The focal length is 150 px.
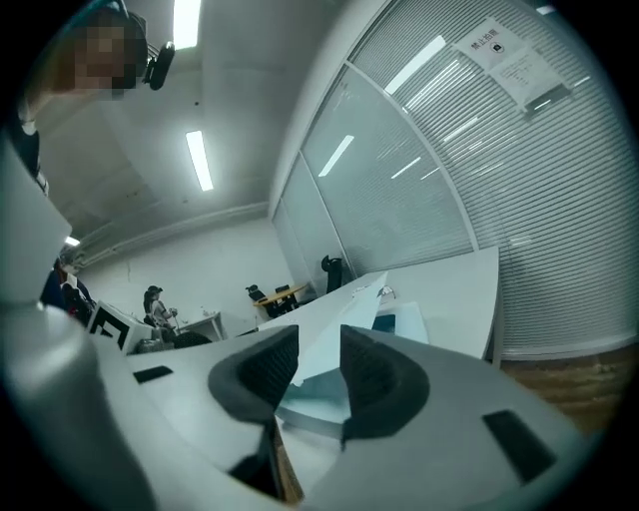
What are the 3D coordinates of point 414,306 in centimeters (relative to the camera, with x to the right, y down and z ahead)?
(24.0, 13.3, 32.4)

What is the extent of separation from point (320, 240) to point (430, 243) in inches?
51.46

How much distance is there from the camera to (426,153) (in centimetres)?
64.8

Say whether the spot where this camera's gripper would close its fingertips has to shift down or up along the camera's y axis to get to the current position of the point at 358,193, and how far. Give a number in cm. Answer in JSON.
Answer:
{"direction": "up", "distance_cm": 55.3}

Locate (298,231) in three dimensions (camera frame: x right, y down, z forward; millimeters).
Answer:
(-327, -367, 2463)

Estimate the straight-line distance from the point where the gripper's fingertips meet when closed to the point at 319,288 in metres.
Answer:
2.37

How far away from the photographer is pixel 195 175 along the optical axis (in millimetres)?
1966

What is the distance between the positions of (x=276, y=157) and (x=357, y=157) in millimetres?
1938

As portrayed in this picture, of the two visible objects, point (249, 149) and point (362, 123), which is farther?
point (249, 149)

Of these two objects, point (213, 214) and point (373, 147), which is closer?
point (373, 147)

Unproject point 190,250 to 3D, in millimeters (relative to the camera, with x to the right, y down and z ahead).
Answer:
(-2973, -74, 2900)

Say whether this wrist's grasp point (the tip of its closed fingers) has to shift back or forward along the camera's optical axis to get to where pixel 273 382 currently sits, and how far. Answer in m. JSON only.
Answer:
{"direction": "back", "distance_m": 0.039}

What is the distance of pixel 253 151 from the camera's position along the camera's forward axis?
2203 mm

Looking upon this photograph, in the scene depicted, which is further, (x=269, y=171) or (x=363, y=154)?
(x=269, y=171)

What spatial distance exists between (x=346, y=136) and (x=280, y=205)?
6.726 feet

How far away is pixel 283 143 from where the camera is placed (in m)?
2.02

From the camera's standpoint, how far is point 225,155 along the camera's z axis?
2.01m

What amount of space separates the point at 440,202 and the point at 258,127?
8.327 ft

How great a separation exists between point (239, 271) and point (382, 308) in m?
3.41

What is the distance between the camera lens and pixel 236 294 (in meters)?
3.09

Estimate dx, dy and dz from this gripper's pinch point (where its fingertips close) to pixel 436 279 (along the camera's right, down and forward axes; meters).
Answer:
(0.503, 0.059, 0.422)

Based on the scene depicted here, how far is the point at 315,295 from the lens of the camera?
2631 millimetres

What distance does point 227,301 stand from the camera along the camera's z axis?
2989 mm

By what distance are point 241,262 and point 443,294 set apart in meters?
3.63

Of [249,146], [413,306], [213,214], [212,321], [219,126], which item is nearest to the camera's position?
[413,306]

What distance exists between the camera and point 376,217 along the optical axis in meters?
1.11

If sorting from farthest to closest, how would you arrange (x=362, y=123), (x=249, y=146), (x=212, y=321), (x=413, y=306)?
(x=212, y=321)
(x=249, y=146)
(x=362, y=123)
(x=413, y=306)
